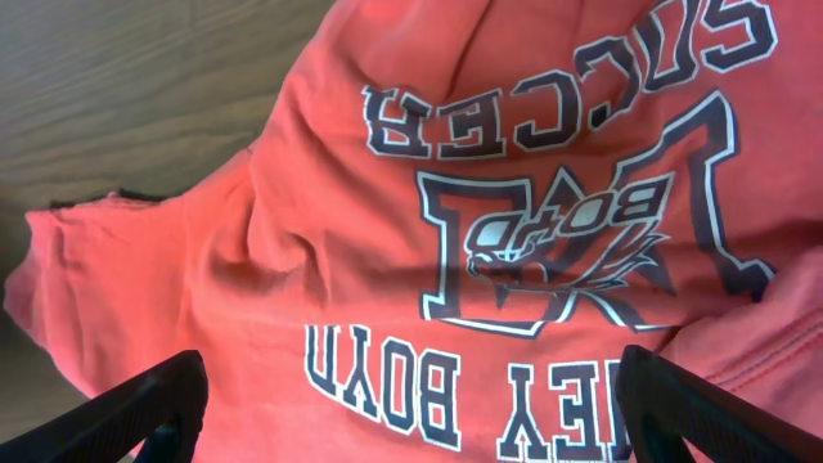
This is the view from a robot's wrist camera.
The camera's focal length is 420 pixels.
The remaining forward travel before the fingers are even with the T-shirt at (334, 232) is 13cm.
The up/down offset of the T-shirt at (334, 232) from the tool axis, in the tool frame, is 2cm down.
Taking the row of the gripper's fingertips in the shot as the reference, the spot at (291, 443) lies below it.
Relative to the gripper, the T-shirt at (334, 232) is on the left.
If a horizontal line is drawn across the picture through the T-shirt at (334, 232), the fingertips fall below it.
